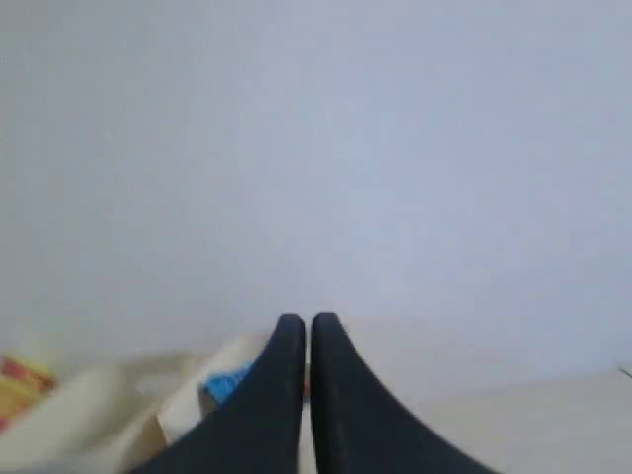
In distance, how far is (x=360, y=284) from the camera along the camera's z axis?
66.7 centimetres

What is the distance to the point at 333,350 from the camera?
9.6 centimetres

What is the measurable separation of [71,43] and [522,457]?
0.731m

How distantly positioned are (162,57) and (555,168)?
527 millimetres

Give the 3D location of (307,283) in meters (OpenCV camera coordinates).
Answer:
(-0.009, 0.092, 0.669)

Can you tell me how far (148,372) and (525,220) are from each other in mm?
557

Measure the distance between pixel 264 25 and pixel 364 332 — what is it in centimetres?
42.8

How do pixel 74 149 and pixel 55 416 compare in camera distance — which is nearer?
pixel 55 416

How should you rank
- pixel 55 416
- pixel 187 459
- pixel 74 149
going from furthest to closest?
pixel 74 149
pixel 55 416
pixel 187 459

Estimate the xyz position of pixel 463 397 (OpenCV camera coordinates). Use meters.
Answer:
(0.207, 0.250, 0.679)

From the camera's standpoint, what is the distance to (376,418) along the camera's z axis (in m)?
0.074

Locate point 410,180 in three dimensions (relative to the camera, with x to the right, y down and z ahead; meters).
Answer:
(0.127, -0.048, 0.646)

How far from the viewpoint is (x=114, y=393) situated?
2.229ft

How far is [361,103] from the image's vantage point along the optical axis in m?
0.629

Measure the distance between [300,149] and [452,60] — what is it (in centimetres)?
22.3

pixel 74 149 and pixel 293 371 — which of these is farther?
pixel 74 149

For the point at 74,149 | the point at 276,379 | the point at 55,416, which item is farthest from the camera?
the point at 74,149

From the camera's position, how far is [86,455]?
17.97 inches

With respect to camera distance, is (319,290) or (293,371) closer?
(293,371)

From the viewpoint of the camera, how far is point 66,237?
26.16 inches

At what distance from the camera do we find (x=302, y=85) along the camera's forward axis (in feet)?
2.061

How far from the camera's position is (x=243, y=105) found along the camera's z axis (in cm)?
63.4

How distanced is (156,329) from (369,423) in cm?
66.6
